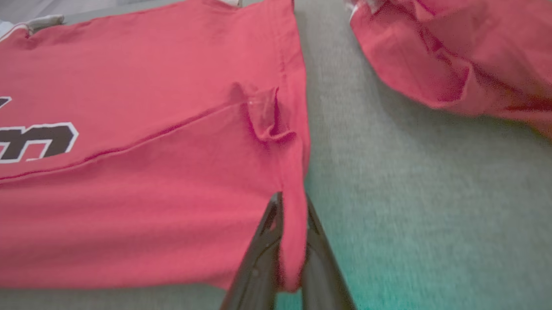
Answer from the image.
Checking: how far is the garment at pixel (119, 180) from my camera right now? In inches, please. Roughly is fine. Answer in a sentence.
The garment at pixel (119, 180) lies at roughly 5 inches from the camera.
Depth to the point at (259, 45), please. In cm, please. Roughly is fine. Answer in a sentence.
The point at (259, 45) sits 17 centimetres from the camera.
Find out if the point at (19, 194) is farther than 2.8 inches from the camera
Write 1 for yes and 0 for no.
1
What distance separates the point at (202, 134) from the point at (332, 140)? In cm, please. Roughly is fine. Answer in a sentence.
The estimated distance from the point at (332, 140) to the point at (202, 134) is 7 centimetres.
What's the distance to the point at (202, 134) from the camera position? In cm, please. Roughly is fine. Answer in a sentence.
Seen from the camera, the point at (202, 134) lies at a depth of 13 centimetres.
